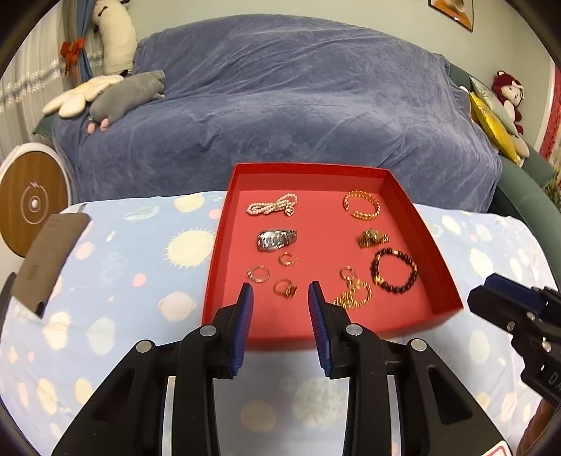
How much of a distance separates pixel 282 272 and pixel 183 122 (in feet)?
2.221

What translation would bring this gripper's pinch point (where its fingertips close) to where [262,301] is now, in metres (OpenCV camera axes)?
(-0.020, 0.032, 0.082)

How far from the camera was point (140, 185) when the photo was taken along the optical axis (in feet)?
2.360

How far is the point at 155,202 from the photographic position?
30.7cm

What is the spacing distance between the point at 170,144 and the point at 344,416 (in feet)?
2.718

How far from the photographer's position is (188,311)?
19.9cm

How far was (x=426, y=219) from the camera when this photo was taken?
1.006 feet

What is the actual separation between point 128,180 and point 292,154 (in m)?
0.656

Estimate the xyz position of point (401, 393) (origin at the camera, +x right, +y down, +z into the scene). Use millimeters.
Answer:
(43, 56, 54)

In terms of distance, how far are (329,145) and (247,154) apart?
0.272m

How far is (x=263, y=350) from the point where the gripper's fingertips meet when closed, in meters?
0.084

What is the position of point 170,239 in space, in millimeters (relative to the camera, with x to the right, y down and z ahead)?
(-147, 5, 262)

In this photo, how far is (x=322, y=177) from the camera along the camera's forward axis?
0.320 metres

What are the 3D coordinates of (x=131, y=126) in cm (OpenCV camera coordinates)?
(-59.0, -42.9, 61.9)

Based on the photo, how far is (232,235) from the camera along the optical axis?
0.270m

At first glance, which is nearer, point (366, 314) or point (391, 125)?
point (366, 314)

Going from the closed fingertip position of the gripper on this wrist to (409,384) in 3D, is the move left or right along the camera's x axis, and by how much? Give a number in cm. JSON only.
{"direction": "right", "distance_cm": 4.3}

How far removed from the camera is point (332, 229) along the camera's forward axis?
283mm

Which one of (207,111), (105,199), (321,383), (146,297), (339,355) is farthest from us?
(105,199)

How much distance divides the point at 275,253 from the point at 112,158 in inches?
33.34

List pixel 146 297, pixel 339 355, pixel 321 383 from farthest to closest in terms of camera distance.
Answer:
pixel 146 297
pixel 321 383
pixel 339 355

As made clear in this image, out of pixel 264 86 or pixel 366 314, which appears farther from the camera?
pixel 264 86

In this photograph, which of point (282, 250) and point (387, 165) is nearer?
point (282, 250)

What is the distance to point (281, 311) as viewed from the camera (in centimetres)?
20.6

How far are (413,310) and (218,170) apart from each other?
27.55 inches

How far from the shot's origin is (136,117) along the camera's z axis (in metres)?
0.649

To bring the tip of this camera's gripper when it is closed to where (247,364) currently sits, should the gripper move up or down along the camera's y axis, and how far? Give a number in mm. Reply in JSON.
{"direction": "down", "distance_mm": 80}
